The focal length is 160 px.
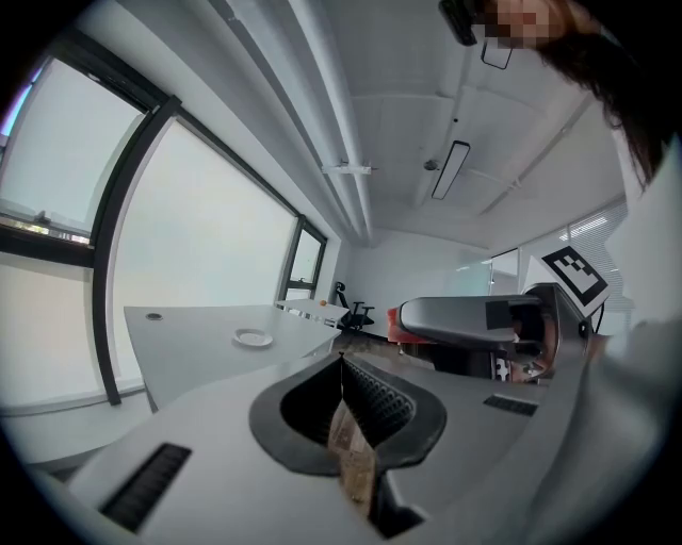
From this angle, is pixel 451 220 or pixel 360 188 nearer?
pixel 360 188

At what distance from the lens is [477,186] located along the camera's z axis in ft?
7.52

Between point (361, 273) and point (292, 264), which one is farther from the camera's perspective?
point (361, 273)

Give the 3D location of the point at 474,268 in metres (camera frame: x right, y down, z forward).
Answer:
(2.968, -0.074, 2.957)

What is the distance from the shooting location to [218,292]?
1.12 m

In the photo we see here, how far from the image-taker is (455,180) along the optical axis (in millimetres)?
2387

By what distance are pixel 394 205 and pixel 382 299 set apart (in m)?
2.24

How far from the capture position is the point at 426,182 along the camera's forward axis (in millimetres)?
2559

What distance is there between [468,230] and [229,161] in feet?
14.44

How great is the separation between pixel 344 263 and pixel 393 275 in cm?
108.2

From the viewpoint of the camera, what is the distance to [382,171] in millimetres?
2768

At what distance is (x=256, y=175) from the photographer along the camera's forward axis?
1148 millimetres

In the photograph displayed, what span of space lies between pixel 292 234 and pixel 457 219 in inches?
144.79

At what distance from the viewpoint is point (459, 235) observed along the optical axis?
3150mm

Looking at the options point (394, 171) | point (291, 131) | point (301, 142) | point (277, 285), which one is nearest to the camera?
point (291, 131)

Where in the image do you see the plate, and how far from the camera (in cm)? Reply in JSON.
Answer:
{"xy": [253, 340], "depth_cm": 54.0}

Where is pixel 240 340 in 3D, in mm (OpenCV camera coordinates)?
(-362, 246, 500)

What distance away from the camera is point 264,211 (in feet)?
4.72
